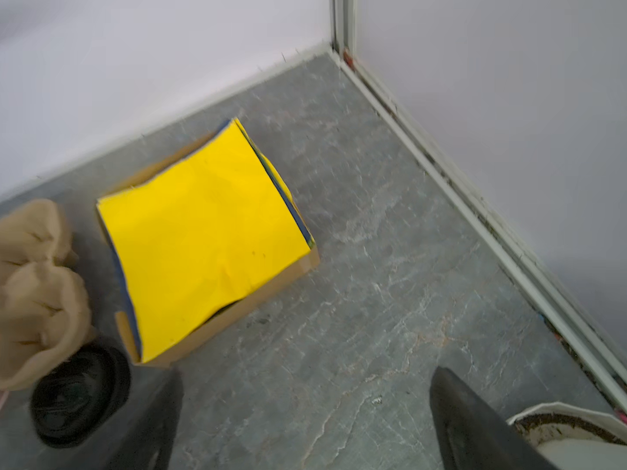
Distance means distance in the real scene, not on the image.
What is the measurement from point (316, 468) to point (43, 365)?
0.28 meters

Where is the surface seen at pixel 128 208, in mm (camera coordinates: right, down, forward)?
(-223, -31, 341)

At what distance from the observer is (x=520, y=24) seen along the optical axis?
25.0cm

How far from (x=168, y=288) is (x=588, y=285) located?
0.42 metres

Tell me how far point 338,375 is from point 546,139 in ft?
0.95

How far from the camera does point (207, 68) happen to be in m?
0.46

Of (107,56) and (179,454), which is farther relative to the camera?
(107,56)

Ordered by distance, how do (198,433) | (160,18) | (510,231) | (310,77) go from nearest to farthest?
(198,433) → (510,231) → (160,18) → (310,77)

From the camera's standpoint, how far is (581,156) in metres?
0.26

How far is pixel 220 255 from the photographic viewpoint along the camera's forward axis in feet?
1.03

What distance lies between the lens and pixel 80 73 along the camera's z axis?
1.252 ft

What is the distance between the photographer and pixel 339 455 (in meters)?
0.28

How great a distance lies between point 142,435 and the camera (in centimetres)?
8.0

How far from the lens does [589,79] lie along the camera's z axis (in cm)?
22.7

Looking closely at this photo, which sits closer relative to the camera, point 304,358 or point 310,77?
point 304,358

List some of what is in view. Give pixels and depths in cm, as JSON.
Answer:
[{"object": "brown pulp cup carrier", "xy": [28, 292], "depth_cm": 31.8}]

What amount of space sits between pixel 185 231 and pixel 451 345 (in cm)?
30.7

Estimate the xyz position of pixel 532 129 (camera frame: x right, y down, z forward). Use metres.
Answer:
(0.207, -0.093, 0.281)
